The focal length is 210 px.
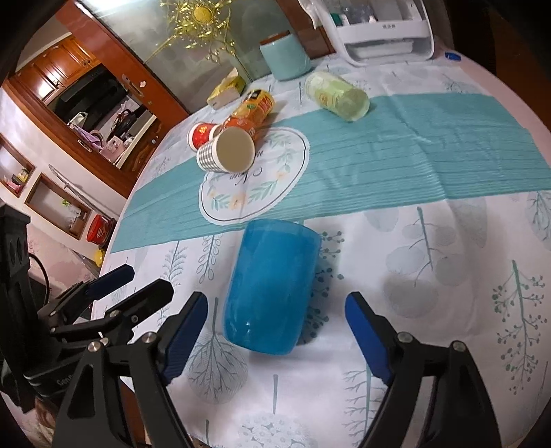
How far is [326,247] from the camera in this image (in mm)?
201

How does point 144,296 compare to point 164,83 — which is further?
point 164,83

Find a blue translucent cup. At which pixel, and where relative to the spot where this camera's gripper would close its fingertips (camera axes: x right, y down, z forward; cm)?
[270,286], offset (-0.5, -0.2, 1.5)

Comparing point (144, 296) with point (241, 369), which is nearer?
point (144, 296)

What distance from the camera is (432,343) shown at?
117mm

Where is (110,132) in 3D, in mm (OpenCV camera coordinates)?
(-1455, -915, 1251)

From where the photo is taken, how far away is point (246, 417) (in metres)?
0.15

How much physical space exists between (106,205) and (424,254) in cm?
191.2

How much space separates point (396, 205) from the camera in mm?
185

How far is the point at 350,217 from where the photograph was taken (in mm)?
203

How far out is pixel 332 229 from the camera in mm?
206

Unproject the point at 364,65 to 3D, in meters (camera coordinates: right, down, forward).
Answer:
(0.204, -0.397, 0.336)

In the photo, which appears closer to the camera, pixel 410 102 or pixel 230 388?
pixel 230 388

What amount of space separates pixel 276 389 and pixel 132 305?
0.14 metres

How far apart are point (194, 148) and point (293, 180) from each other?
0.26 meters

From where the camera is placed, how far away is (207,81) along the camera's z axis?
1.950 feet

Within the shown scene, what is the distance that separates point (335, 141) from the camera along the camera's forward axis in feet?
0.85

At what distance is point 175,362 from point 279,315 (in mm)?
84
